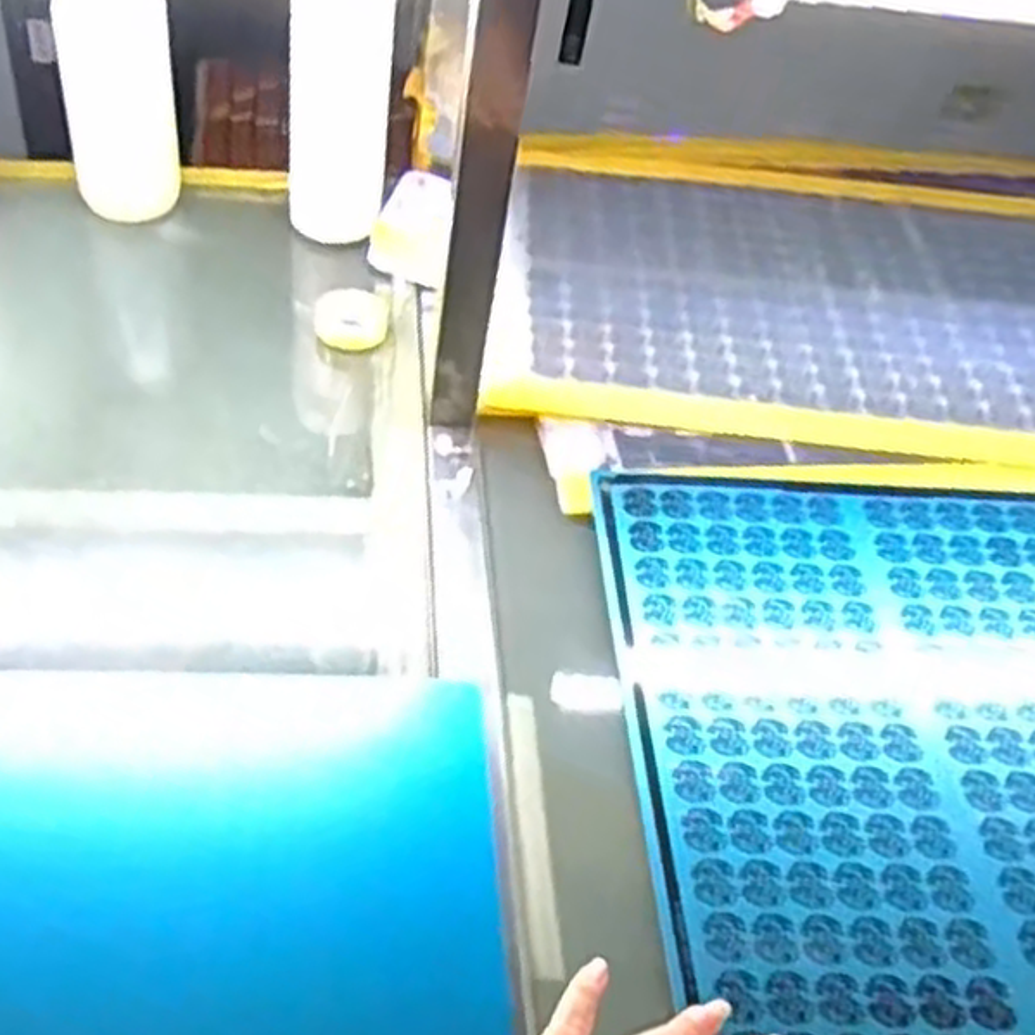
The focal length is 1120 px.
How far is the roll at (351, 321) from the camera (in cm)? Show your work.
Edge pixels: (312, 321), (390, 321)
Physical span ≈ 5.2 cm
Span in pixels = 390 − 312 = 78 px
Depth = focal length × physical span / span in pixels = 1120 × 5.2 / 78 = 74.7 cm
